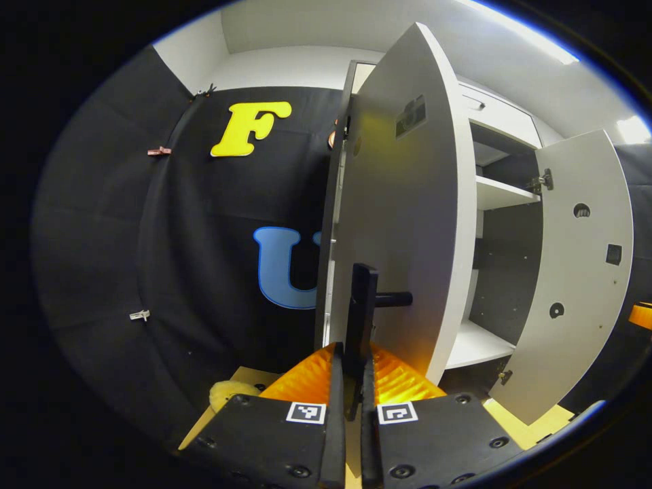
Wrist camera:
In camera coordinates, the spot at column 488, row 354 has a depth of 362 mm.
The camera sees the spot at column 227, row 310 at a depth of 732 mm.
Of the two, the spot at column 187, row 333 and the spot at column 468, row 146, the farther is the spot at column 187, row 333.
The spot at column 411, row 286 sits 130 mm from the camera.
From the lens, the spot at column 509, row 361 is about 340 mm away.
